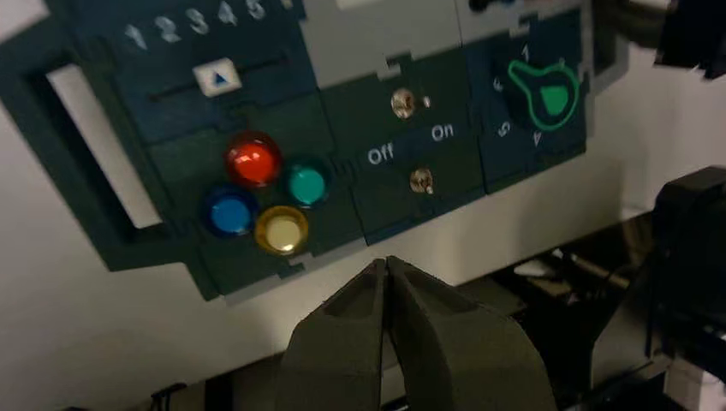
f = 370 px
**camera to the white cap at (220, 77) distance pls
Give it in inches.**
~7.4 inches

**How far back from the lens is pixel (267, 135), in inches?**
~8.4 inches

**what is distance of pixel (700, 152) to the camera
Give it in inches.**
~19.0 inches

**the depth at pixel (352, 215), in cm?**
~24.9 centimeters

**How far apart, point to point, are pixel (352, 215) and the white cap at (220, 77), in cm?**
~11.4 centimeters

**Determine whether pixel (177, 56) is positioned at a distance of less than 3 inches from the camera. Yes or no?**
no

